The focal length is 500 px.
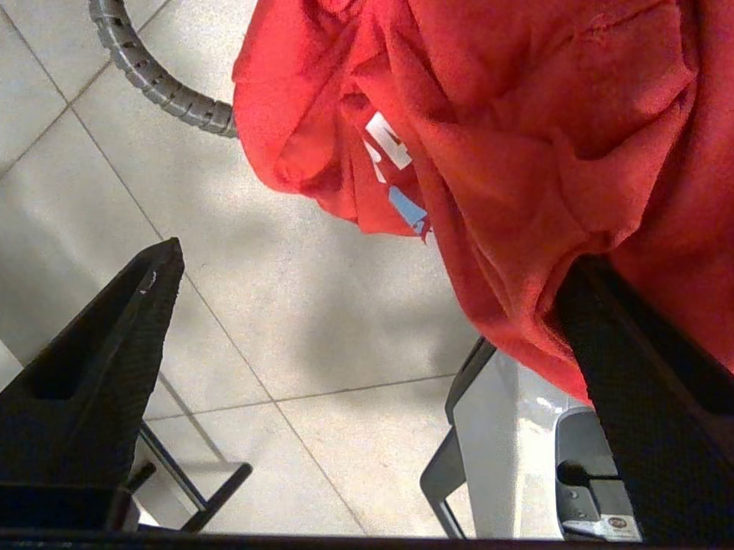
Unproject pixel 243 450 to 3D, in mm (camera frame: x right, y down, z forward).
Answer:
(-250, 354, 993)

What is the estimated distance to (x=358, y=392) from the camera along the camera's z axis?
0.783m

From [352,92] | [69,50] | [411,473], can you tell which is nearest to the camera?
[352,92]

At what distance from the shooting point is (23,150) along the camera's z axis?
72.6 cm

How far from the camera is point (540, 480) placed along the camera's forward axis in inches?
16.01

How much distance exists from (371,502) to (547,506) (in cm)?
58.1

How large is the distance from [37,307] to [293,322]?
1.947 feet

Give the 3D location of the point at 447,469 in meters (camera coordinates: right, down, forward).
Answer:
(0.075, 0.183, 0.477)

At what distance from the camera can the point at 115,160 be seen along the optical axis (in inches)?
26.73

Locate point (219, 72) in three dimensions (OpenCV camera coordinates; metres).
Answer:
(-0.168, -0.232, 0.559)

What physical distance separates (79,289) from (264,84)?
0.852 m

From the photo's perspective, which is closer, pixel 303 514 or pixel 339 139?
pixel 339 139

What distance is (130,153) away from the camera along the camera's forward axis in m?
0.664

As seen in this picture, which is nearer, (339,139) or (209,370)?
(339,139)

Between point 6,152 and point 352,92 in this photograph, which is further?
point 6,152

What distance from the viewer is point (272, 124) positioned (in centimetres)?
18.6

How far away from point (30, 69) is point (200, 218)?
0.302 meters

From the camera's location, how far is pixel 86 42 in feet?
1.955

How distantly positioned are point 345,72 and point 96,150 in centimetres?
64.1

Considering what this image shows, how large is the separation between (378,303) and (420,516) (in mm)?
467

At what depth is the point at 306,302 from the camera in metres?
0.710

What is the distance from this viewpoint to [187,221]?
0.699m

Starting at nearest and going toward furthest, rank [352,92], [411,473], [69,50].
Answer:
[352,92] < [69,50] < [411,473]
